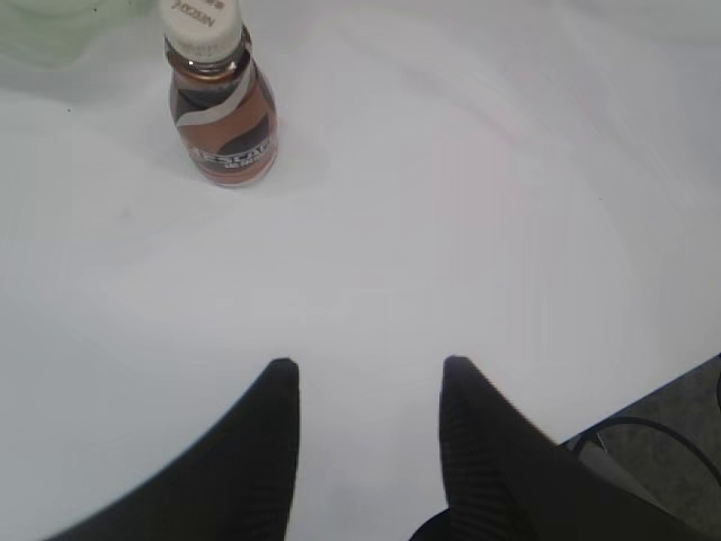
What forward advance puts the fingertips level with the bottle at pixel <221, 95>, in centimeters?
That'd be 17.8 centimeters.
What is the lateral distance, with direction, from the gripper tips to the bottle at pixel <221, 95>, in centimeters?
Just about 7.1 centimeters to the left.
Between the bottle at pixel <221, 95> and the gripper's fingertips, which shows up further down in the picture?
The gripper's fingertips are further down in the picture.
